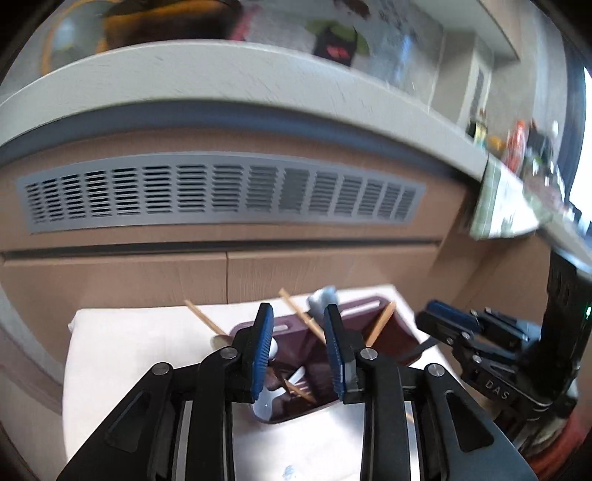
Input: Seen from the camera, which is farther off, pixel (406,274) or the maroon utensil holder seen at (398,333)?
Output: Pixel (406,274)
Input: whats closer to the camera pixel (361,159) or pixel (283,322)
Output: Pixel (283,322)
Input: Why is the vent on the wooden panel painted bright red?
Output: The vent isn't red; it's grey.
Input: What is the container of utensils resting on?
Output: It is resting on a white surface that looks like a covered table.
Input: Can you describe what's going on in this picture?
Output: A black gripper with two blue-tipped fingers is reaching over a dark maroon container of utensils, some with wooden handles, on a white surface. Another black robotic gripper comes in from the right. Behind them are wood-look panels with a grey vent and a curved pale counter holding bottles and a checked cloth.
